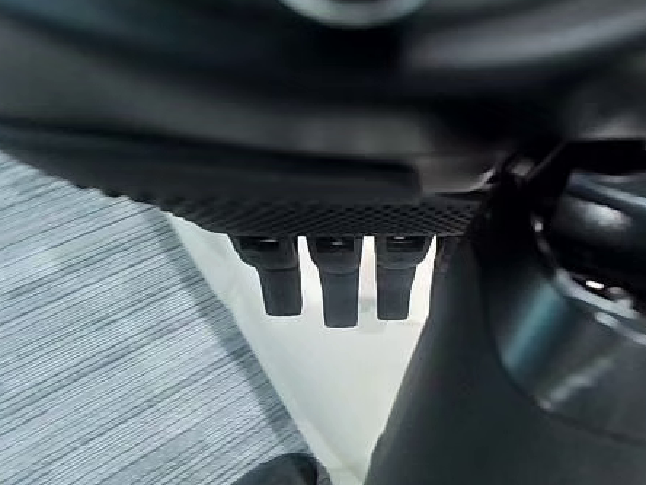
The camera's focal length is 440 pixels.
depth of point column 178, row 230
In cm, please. roughly 68.2 centimeters
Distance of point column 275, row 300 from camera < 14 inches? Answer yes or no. yes
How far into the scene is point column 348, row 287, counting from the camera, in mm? roughly 152 millimeters
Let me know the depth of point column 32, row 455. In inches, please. roughly 22.8 inches
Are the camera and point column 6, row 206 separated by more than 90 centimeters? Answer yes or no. no
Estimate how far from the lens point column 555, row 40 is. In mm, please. roughly 43 millimeters
